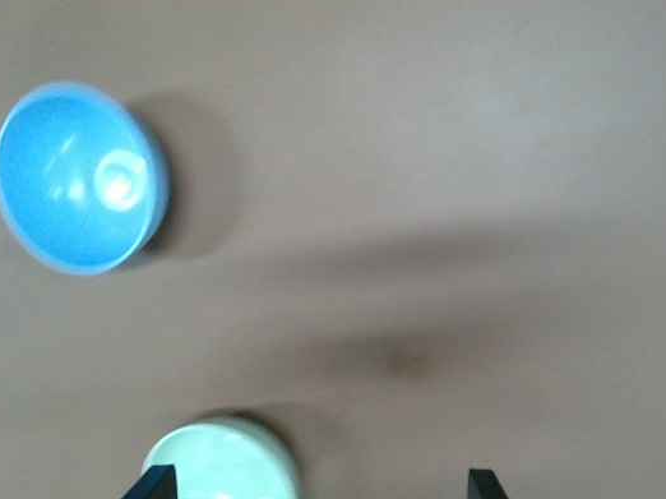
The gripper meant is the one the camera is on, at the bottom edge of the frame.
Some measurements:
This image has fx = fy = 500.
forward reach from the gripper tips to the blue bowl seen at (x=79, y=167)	25.3 cm.
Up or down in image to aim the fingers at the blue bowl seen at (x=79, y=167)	Up.
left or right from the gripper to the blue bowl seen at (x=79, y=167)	Left.
